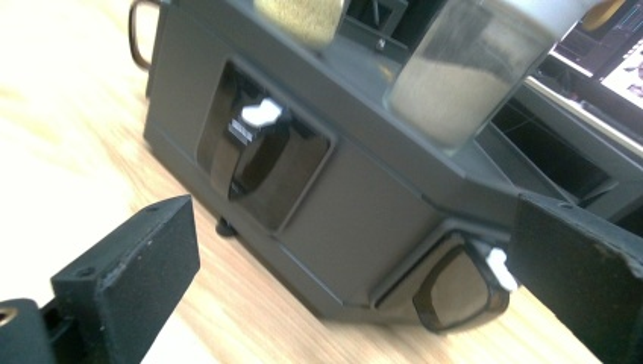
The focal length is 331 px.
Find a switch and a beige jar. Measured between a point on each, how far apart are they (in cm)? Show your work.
Switch: at (261, 114), depth ≈ 15.2 cm
Beige jar: at (471, 75), depth ≈ 13.8 cm
Difference across the image ≈ 9.1 cm
Depth difference = 15.2 − 13.8 = 1.4 cm
Total distance = √(difference across the image² + depth difference²) = √(9.1² + 1.4²) = 9.2 cm
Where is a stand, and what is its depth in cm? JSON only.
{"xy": [364, 205], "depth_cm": 15.0}
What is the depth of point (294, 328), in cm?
17.4
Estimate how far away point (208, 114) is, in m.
0.179
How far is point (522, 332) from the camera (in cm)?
26.8
